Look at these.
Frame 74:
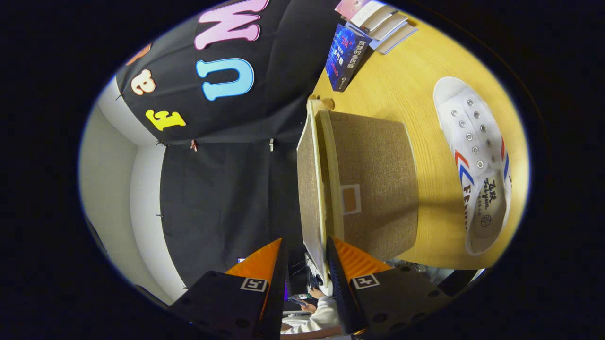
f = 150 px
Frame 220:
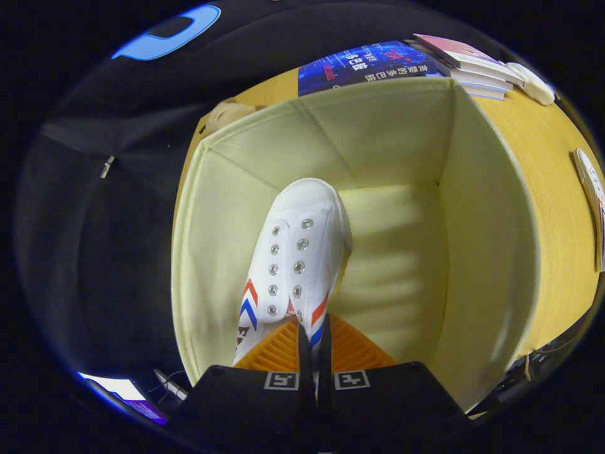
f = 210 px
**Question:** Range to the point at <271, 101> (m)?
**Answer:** 0.396 m

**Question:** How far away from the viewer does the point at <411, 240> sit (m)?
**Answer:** 0.211 m

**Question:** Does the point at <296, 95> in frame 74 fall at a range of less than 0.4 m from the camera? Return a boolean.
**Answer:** false

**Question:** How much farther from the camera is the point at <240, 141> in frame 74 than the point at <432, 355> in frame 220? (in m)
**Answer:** 1.014 m

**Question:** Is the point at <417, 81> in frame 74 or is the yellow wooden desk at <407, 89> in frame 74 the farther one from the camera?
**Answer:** the yellow wooden desk at <407, 89> in frame 74

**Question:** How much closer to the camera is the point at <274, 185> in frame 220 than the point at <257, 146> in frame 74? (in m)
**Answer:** 0.977 m

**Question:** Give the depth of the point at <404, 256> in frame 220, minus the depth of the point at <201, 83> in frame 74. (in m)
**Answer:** -0.323 m

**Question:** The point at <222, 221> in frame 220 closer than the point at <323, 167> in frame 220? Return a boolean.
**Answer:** true

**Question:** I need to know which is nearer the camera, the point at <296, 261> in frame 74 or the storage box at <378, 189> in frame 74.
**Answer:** the storage box at <378, 189> in frame 74

